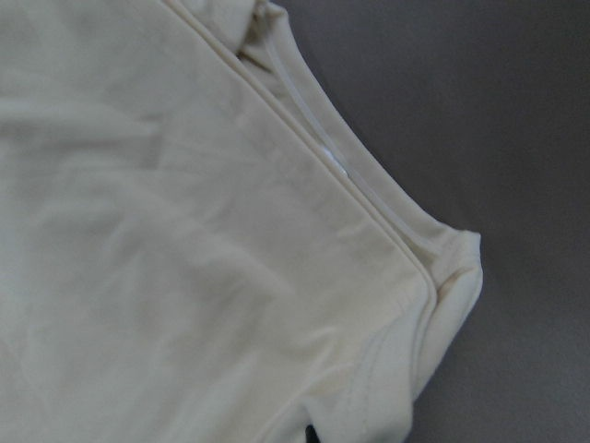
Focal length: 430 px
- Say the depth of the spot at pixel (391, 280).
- 214 mm
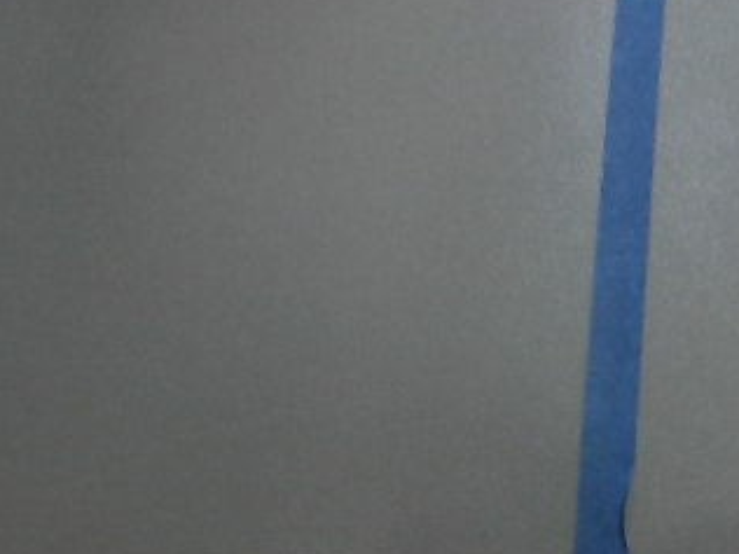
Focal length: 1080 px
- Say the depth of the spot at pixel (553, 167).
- 217 mm
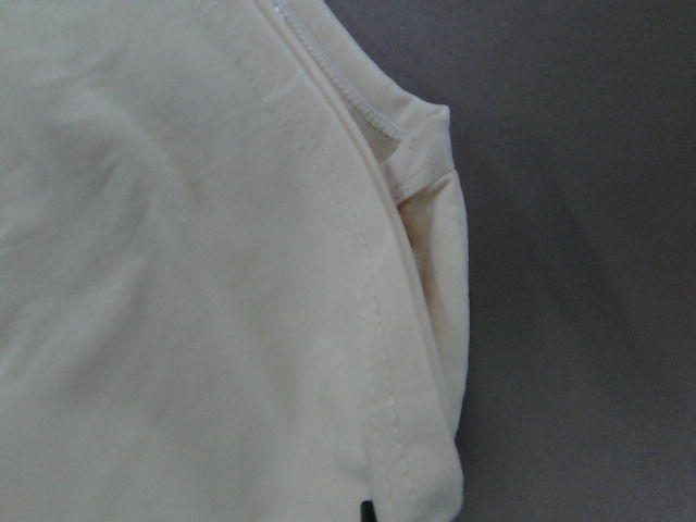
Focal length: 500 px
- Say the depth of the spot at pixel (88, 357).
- 193 mm
